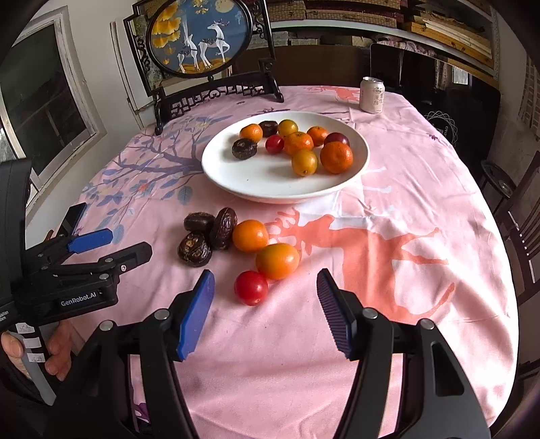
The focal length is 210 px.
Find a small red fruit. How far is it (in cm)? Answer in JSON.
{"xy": [251, 287], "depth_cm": 17.2}
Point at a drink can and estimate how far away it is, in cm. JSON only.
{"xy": [371, 94], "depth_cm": 39.4}
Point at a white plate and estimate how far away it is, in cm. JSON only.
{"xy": [236, 175], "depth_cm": 30.4}
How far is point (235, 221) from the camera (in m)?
0.219
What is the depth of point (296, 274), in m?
0.199
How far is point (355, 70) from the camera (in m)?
0.868
